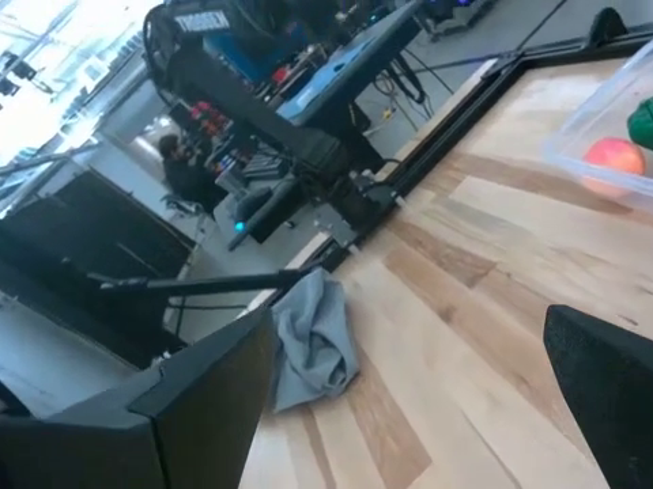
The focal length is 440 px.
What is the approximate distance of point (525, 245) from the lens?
0.432 meters

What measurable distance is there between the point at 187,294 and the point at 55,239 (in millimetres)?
3995

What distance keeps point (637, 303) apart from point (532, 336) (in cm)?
8.3

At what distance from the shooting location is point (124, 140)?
16.128 ft

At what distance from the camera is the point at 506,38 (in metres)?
3.508

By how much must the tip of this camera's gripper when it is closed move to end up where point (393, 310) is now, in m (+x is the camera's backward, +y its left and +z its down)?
(-0.419, -0.061, 0.060)

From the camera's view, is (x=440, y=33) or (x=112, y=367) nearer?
(x=112, y=367)

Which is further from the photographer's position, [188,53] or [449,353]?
[188,53]

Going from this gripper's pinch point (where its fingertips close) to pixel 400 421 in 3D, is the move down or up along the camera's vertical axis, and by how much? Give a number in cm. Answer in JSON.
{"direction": "down", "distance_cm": 14.5}

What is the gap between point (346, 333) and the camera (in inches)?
20.36

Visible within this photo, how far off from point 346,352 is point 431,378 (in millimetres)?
117

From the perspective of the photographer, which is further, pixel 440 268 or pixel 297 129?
pixel 297 129

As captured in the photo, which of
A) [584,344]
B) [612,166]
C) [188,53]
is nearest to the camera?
[584,344]

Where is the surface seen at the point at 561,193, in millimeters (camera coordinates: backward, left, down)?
(-443, -248, -54)

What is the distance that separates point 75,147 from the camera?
4855mm

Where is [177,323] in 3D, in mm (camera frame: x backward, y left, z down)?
(-4627, 1495, 809)

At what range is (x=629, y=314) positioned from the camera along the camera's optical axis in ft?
0.993

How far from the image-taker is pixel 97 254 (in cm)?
434.3

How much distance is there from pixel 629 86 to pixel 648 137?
0.246 ft

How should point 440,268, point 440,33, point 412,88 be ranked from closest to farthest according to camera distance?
point 440,268, point 412,88, point 440,33

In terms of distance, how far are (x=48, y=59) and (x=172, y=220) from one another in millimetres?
1962

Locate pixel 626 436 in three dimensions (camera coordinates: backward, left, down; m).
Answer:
(-0.072, -0.053, 0.034)

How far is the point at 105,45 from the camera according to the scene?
473.4 centimetres

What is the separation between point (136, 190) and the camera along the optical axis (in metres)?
5.068

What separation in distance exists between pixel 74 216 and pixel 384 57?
4.301 metres

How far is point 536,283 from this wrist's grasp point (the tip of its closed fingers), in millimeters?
330

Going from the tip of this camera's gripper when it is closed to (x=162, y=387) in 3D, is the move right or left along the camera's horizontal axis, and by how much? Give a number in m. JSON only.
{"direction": "left", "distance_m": 0.045}
